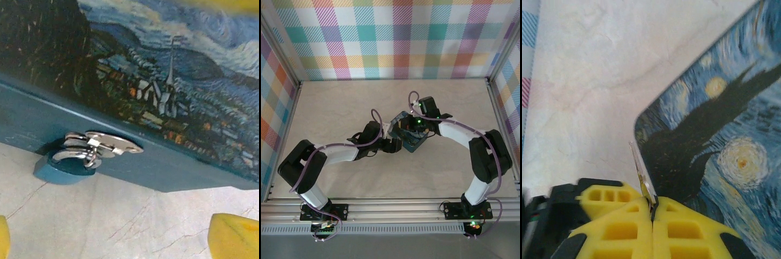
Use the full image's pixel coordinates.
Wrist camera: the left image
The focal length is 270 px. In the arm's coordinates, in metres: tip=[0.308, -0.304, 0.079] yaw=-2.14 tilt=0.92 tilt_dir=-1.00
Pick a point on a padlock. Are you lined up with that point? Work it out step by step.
Padlock: at (62, 169)
Where the gripper would land if lowered vertically: (52, 228)
Offset right in the picture ≈ -0.007 m, after correcting for the viewing angle (in raw pixels, the point is right of the landing spot)
Offset up in the picture ≈ 0.025 m
Picture right, in the arm's axes = (cos(yaw), sin(yaw)) = (cos(-2.14), sin(-2.14)) = (-0.539, -0.842)
Picture up, in the arm's axes = (-sin(yaw), cos(yaw)) = (0.842, -0.539)
Move = offset right · picture right + offset up · picture up = -0.007 · (-0.539, -0.842) + 0.025 · (0.842, -0.539) = (0.025, -0.008) m
Target = tip + move = (0.308, -0.304) + (0.025, -0.008) = (0.333, -0.312) m
Length of the move = √(0.025² + (-0.008)²) = 0.026 m
Lined up (within 0.02 m)? 0.026 ≥ 0.02, so no
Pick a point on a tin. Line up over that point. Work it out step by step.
Tin: at (97, 63)
Where the gripper would land if lowered vertically: (52, 228)
Offset right in the picture ≈ -0.014 m, after correcting for the viewing angle (in raw pixels, the point is right of the landing spot)
Offset up in the picture ≈ 0.052 m
Picture right, in the arm's axes = (cos(yaw), sin(yaw)) = (cos(-2.14), sin(-2.14)) = (-0.539, -0.842)
Picture up, in the arm's axes = (-sin(yaw), cos(yaw)) = (0.842, -0.539)
Move = offset right · picture right + offset up · picture up = -0.014 · (-0.539, -0.842) + 0.052 · (0.842, -0.539) = (0.051, -0.016) m
Target = tip + move = (0.308, -0.304) + (0.051, -0.016) = (0.359, -0.320) m
Length of the move = √(0.051² + (-0.016)²) = 0.053 m
Lined up to begin with (within 0.02 m)? 0.053 ≥ 0.02, so no
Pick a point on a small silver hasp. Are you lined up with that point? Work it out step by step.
Small silver hasp: at (109, 143)
Where the gripper would land if lowered vertically: (52, 228)
Offset right in the picture ≈ -0.003 m
Offset up in the picture ≈ 0.029 m
Picture right, in the arm's axes = (cos(yaw), sin(yaw)) = (cos(-2.14), sin(-2.14)) = (-0.539, -0.842)
Picture up, in the arm's axes = (-sin(yaw), cos(yaw)) = (0.842, -0.539)
Move = offset right · picture right + offset up · picture up = -0.003 · (-0.539, -0.842) + 0.029 · (0.842, -0.539) = (0.026, -0.013) m
Target = tip + move = (0.308, -0.304) + (0.026, -0.013) = (0.334, -0.317) m
Length of the move = √(0.026² + (-0.013)²) = 0.029 m
Lined up (within 0.02 m)? 0.029 ≥ 0.02, so no
